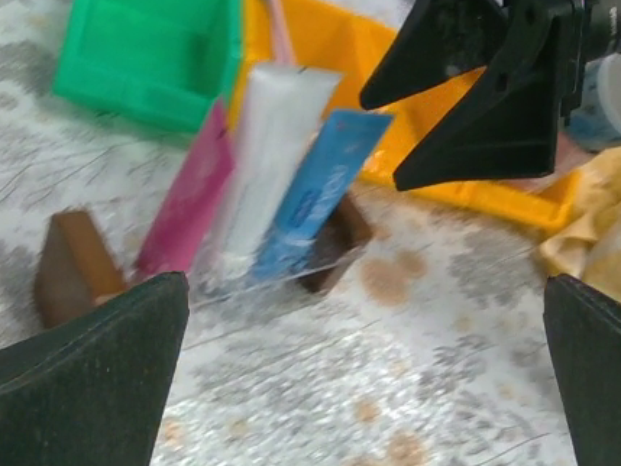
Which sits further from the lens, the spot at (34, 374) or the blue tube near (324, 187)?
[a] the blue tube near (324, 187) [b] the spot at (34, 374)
a
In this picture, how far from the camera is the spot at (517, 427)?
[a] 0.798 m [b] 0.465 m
b
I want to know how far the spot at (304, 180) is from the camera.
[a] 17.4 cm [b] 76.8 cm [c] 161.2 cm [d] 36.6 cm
d
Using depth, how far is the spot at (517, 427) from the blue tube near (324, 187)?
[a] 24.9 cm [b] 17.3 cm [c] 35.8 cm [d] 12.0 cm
a
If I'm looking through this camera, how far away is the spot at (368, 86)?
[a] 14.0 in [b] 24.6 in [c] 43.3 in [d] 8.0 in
a
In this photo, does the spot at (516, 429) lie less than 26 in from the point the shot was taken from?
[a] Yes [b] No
a
